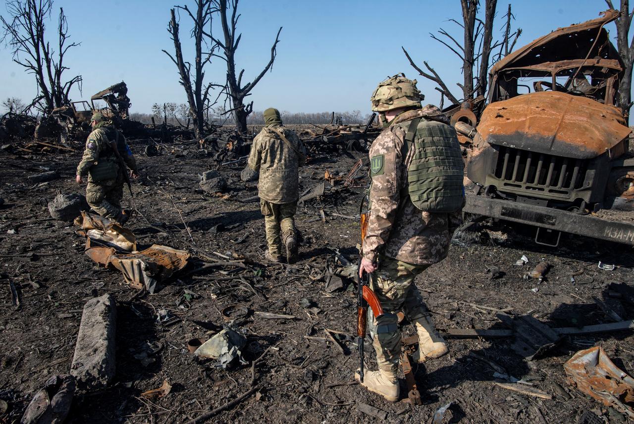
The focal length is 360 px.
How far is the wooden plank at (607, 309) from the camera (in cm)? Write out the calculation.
Edge pixels: (592, 297), (621, 321)
Actual size ≈ 38.5 cm
Size in pixels = √((621 − 592)² + (321 − 297)²) = 38 px
Depth = focal length × actual size / size in pixels = 360 × 38.5 / 38 = 364.7 cm
